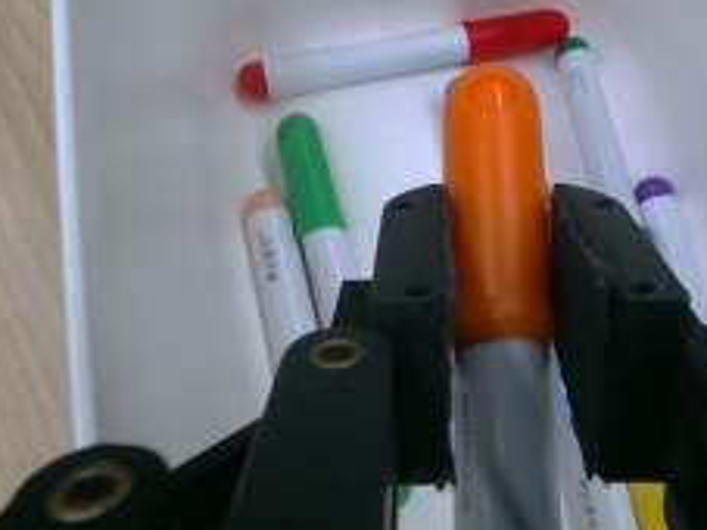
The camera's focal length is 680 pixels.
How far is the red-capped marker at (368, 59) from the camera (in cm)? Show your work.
Actual size ≈ 13.5 cm
Edge pixels: (236, 84), (567, 24)
Size in the image = √((567 - 236)² + (84 - 24)²) = 336 px
Distance = focal length · actual size / size in the image = 680 · 13.5 / 336 = 27.3 cm
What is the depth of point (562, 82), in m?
0.282
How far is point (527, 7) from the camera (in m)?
0.283
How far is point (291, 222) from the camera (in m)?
0.237
